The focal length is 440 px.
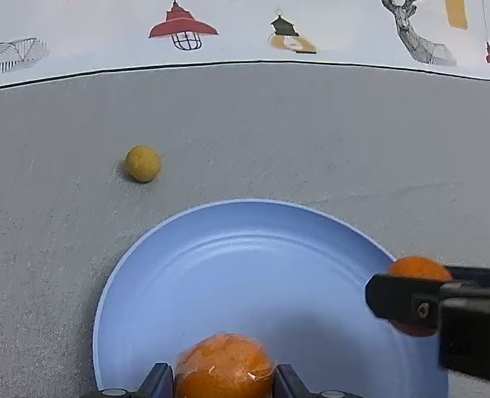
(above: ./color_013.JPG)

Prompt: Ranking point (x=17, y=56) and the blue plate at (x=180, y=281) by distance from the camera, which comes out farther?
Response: point (x=17, y=56)

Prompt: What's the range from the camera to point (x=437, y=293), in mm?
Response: 141 mm

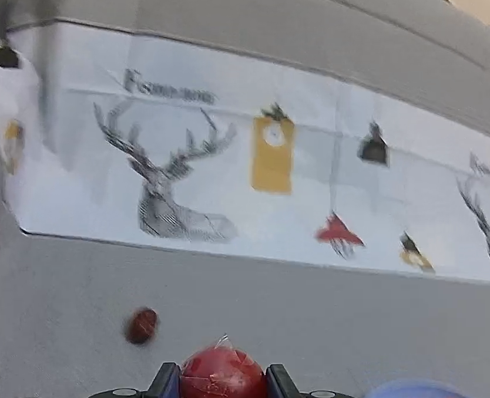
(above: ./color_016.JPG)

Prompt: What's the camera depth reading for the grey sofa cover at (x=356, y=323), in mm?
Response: 458 mm

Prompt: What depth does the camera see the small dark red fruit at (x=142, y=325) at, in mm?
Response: 338 mm

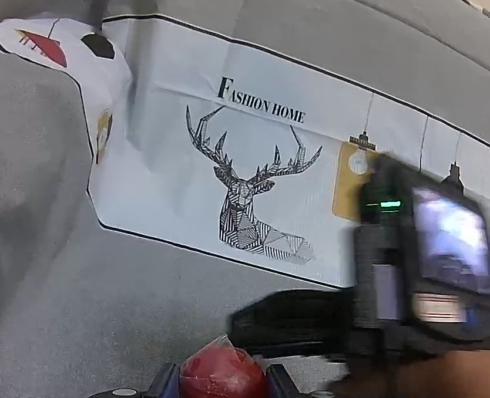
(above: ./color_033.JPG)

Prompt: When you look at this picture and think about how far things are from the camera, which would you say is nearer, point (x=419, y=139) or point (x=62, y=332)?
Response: point (x=62, y=332)

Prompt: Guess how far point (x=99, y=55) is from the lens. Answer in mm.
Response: 522 mm

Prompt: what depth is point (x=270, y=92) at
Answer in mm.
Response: 592 mm

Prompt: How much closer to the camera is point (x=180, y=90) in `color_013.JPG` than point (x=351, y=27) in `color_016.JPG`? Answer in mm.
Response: 249 mm

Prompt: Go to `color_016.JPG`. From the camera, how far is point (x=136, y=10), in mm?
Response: 555 mm

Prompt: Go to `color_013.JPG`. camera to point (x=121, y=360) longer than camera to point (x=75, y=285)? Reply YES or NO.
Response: NO

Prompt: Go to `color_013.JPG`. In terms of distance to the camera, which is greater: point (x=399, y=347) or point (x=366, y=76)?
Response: point (x=366, y=76)

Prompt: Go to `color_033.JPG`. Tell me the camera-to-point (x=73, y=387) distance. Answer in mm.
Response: 256 mm

